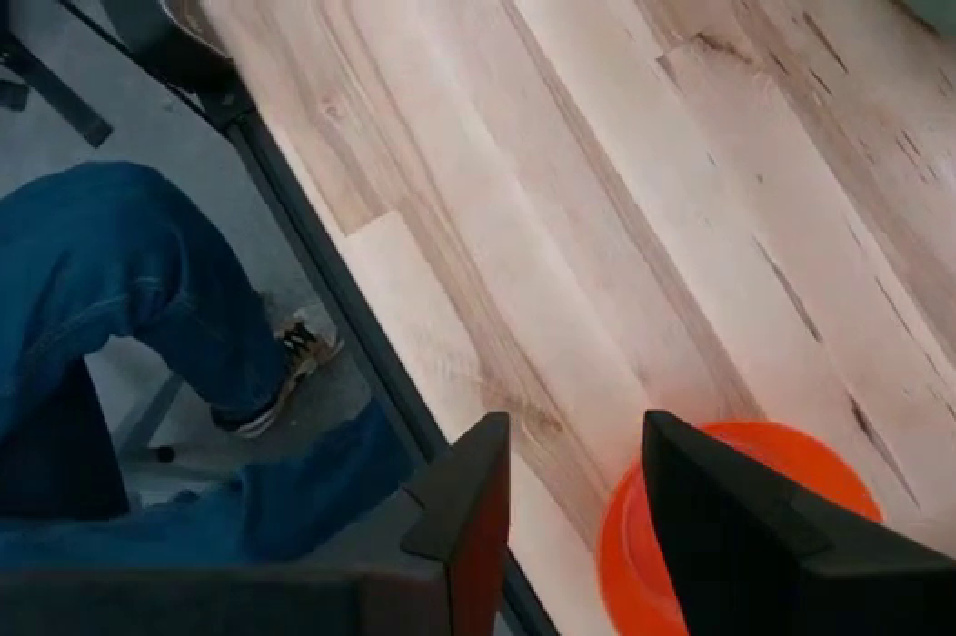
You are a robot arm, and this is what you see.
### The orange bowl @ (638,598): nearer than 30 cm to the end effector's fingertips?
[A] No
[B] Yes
[B] Yes

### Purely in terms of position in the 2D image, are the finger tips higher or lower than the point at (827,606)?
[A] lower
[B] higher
[B] higher

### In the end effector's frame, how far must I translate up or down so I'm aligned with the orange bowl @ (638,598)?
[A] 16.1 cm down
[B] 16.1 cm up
[A] 16.1 cm down

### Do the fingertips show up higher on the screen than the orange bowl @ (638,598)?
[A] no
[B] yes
[B] yes

